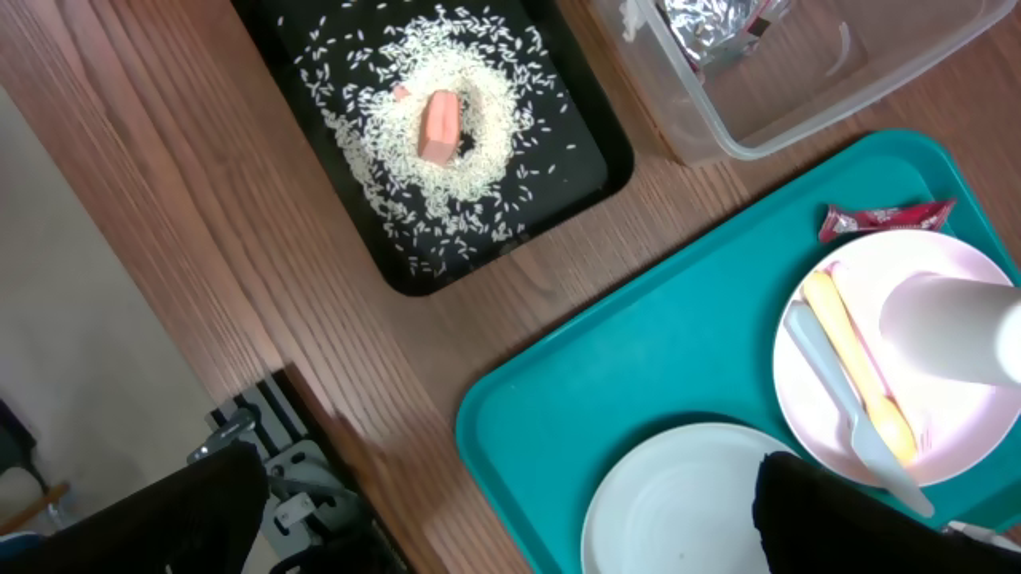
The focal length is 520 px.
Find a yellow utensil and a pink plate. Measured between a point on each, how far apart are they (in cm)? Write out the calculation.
Yellow utensil: at (820, 292), depth ≈ 36.9 cm
Pink plate: at (962, 413), depth ≈ 38.0 cm
Offset in the image plane ≈ 14.4 cm
Depth offset = 38.0 − 36.9 = 1.1 cm
Straight-line distance = √(offset in the image plane² + depth offset²) = √(14.4² + 1.1²) = 14.4 cm
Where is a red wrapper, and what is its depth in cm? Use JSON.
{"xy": [922, 216], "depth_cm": 36.5}
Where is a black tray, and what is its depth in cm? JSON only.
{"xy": [591, 174], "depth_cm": 37.8}
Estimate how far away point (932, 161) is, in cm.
36.9
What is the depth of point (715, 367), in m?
0.385
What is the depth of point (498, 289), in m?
0.385
